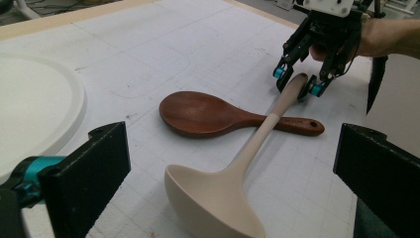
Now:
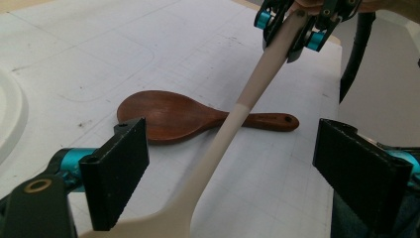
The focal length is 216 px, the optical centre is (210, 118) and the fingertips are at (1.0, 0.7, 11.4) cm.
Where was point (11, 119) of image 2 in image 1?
[75, 108]
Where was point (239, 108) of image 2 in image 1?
[271, 117]
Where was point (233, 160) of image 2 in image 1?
[260, 157]
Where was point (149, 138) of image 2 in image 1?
[186, 131]
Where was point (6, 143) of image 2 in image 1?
[71, 127]
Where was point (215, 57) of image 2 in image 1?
[245, 65]
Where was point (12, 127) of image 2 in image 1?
[76, 115]
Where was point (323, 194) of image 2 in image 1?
[347, 196]
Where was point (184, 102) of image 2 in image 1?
[217, 103]
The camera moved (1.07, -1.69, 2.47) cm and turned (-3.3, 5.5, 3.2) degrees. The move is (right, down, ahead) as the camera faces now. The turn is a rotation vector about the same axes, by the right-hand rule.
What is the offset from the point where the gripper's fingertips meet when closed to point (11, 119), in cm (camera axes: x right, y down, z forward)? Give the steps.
In image 1: (75, 108)
Lens distortion: small
With the camera's turn undone = (75, 108) rotated by (3.3, -5.5, -3.2) degrees = (43, 103)
Shift in x = 43 − 11 = 32 px
Pixels from centre = 43 − 210 = -167 px
Depth = (focal length × move right − pixels from centre × move ahead) ÷ shift = (216 × 1.07 − (-167) × 2.47) ÷ 32 = (231.12 − (-412.49)) ÷ 32 = 643.61 ÷ 32 = 20.1 cm
Right of the camera ≈ -18.7 cm
Down from the camera ≈ 0.1 cm
Offset = (right, down, depth) − fingertips = (-18.7, 0.1, 20.1) − (1.0, 0.7, 11.4) = (-19.7, -0.6, 8.7) cm
Is that point where the fingertips would close? no
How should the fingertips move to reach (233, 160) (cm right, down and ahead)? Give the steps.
In image 1: (260, 157)
Lens distortion: small
With the camera's turn undone = (260, 157) rotated by (3.3, -5.5, -3.2) degrees = (240, 142)
Shift in y = 142 − 160 = -18 px
Pixels from centre = 142 − 118 = 24 px
Depth = (focal length × move down − pixels from centre × move ahead) ÷ shift = (216 × (-1.69) − 24 × 2.47) ÷ (-18) = (-365.04 − 59.28) ÷ (-18) = -424.32 ÷ (-18) = 23.6 cm
Right of the camera = (x − centre x) × depth ÷ focal length = (233 − 210) × 23.6 ÷ 216 = 2.5 cm
Down from the camera = (y − centre y) × depth ÷ focal length = (160 − 118) × 23.6 ÷ 216 = 4.6 cm
Offset = (right, down, depth) − fingertips = (2.5, 4.6, 23.6) − (1.0, 0.7, 11.4) = (1.5, 3.9, 12.2) cm
Is that point where the fingertips would close? no
